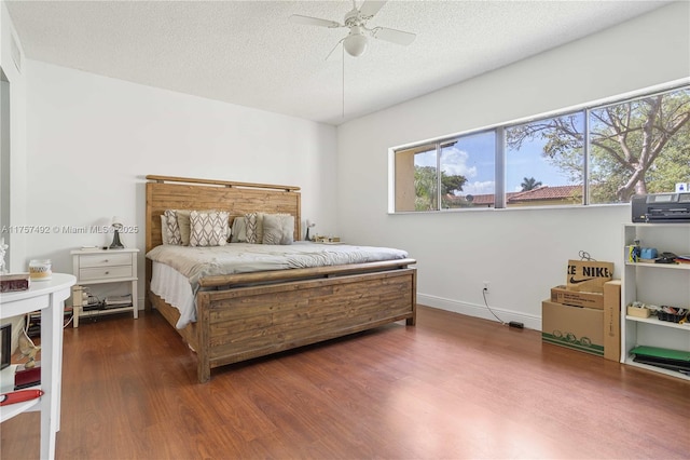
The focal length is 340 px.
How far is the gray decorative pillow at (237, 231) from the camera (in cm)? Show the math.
Edges: (237, 216), (237, 242)
Actual span ≈ 32.6 cm
Span in the image = 242 - 216 = 26 px
Depth = focal length × actual span / span in the image = 340 × 32.6 / 26 = 426.3 cm
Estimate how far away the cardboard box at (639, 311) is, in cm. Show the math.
Edges: (626, 310), (650, 313)
Actual span ≈ 16.7 cm
Span in the image = √((650 - 626)² + (313 - 310)²) = 24 px
Depth = focal length × actual span / span in the image = 340 × 16.7 / 24 = 236.6 cm
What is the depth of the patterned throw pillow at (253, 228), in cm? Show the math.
Edges: (253, 212), (254, 243)
Actual span ≈ 38.7 cm
Span in the image = √((254 - 253)² + (243 - 212)²) = 31 px
Depth = focal length × actual span / span in the image = 340 × 38.7 / 31 = 424.5 cm
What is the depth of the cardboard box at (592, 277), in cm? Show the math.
Edges: (566, 275), (613, 275)
Actual span ≈ 38.4 cm
Span in the image = 613 - 566 = 47 px
Depth = focal length × actual span / span in the image = 340 × 38.4 / 47 = 277.8 cm
